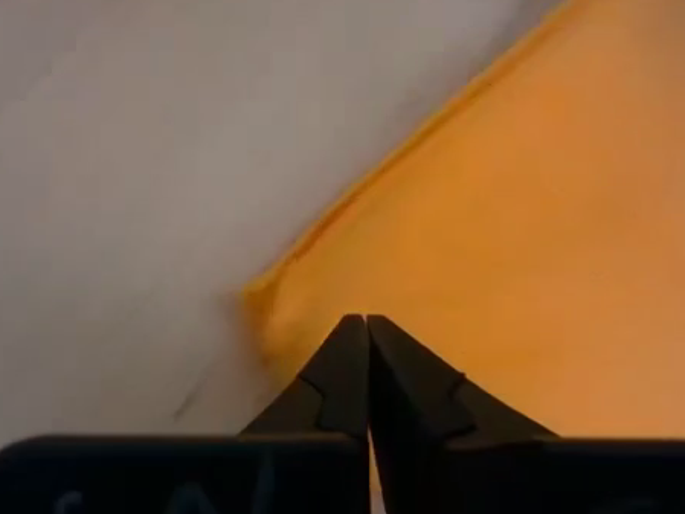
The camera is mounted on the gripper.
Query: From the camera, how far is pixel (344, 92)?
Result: 14.5 centimeters
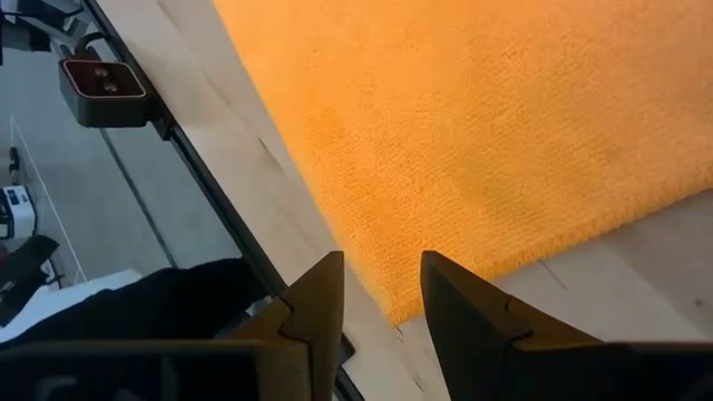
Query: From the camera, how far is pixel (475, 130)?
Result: 13.5 centimeters
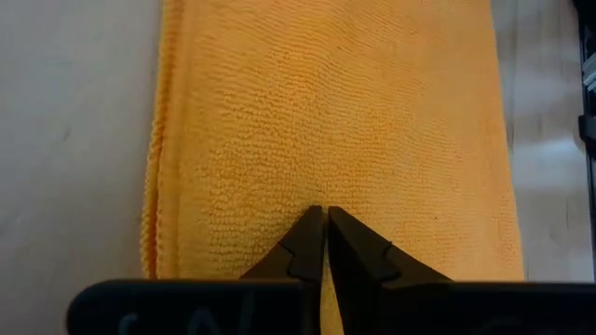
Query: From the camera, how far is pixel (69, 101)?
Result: 7.4 centimeters
